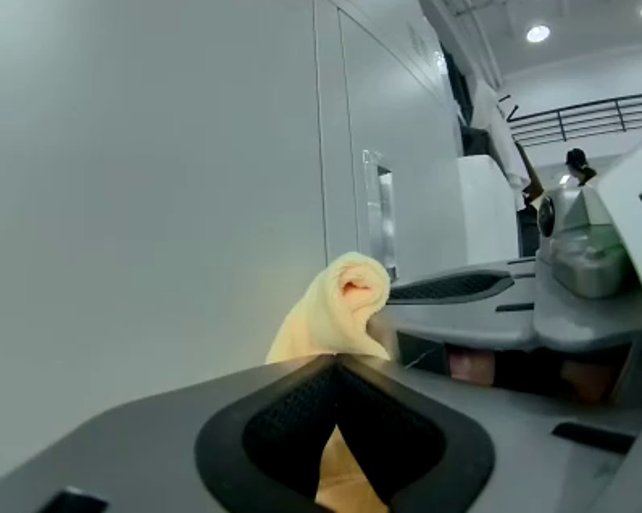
pixel (221, 207) camera depth	0.105 meters
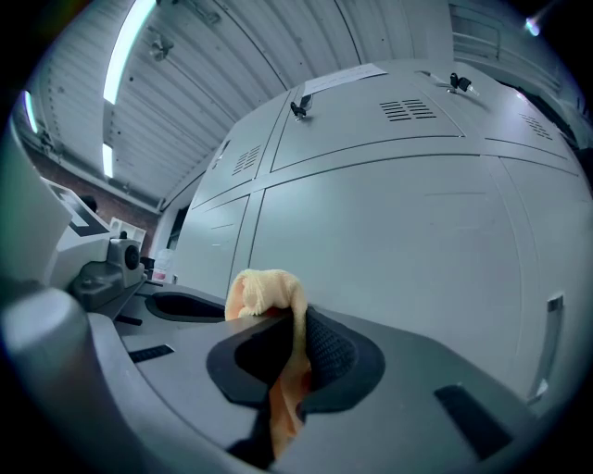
pixel (416, 223) camera depth	0.089 meters
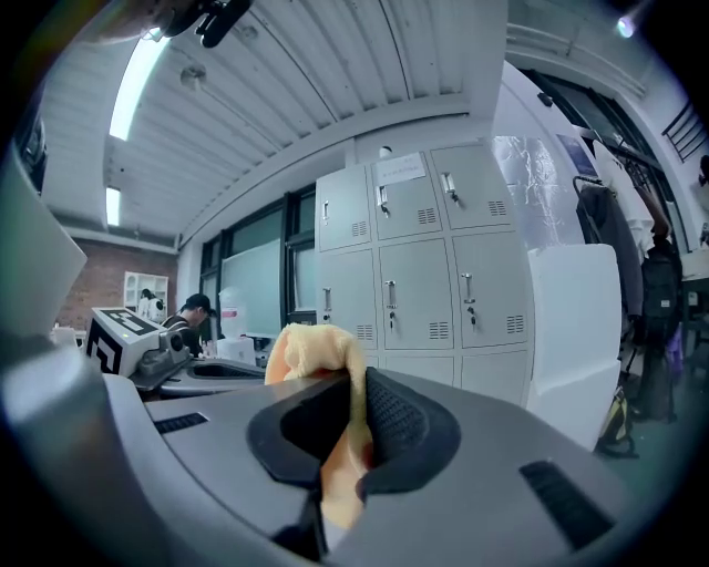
pixel (213, 333) camera depth	2.756 meters
